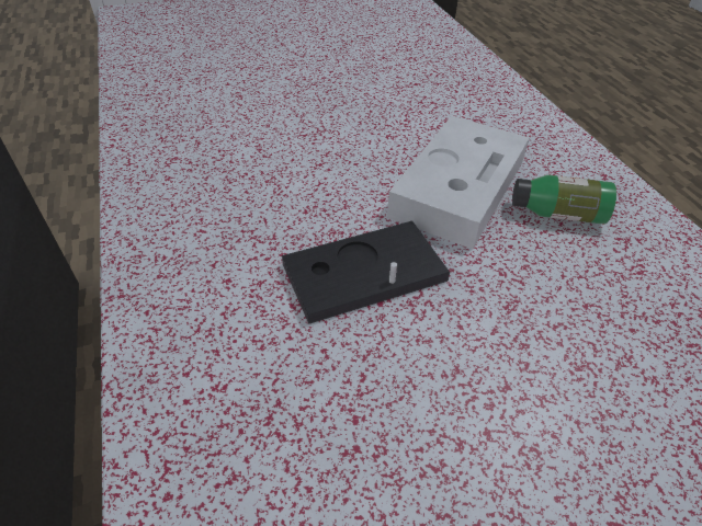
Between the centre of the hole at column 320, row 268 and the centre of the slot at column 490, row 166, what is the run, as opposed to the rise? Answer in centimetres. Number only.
22.6
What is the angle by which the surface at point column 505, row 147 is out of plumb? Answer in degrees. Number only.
90
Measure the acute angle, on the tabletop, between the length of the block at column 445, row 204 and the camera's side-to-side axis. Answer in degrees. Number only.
61
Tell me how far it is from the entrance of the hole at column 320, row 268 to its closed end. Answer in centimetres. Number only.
0.7
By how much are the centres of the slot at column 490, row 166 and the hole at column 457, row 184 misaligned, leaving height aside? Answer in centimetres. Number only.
5.2
